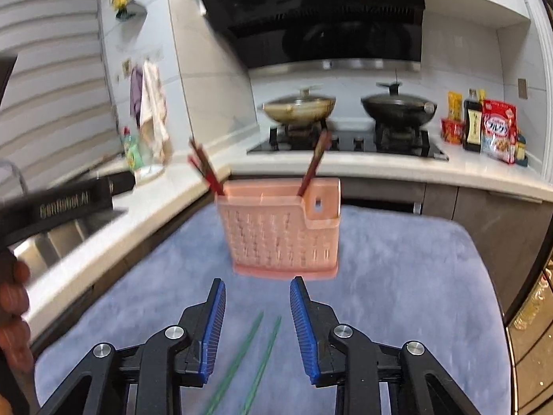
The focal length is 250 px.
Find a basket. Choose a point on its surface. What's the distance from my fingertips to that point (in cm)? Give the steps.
Where the fingertips would meet: at (259, 293), depth ≈ 12.9 cm
Basket: at (280, 235), depth ≈ 36.3 cm
Forward = object depth − fingertip depth = 36.3 − 12.9 = 23.4 cm
Right of the fingertips ≈ 3.4 cm
Down from the fingertips ≈ -2.2 cm
Total distance = √(forward² + right² + down²) = √(23.4² + 3.4² + (-2.2)²) = 23.7 cm
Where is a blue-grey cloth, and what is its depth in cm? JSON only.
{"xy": [413, 278], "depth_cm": 34.5}
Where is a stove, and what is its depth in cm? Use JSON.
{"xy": [379, 138], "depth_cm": 83.6}
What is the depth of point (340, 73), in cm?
101.1
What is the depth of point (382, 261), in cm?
39.5
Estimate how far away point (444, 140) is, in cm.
83.6
